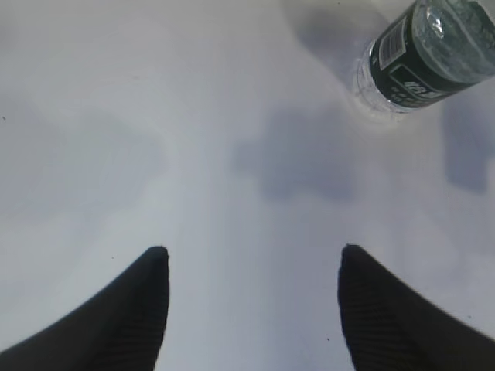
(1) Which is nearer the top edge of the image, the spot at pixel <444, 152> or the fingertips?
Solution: the spot at pixel <444, 152>
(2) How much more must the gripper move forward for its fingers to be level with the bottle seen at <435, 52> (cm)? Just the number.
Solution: 10.5
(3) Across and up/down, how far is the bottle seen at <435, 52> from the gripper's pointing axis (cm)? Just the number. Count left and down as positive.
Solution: (-9.3, -6.0)
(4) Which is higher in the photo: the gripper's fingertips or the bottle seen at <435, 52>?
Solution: the bottle seen at <435, 52>
